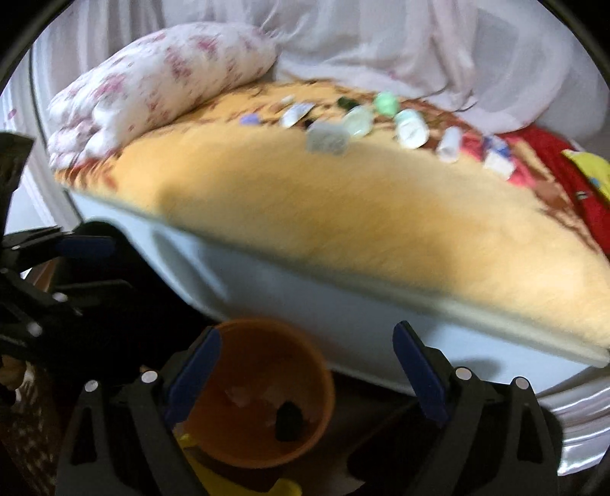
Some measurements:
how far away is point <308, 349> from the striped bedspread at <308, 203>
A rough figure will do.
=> The camera can't see the striped bedspread from here.
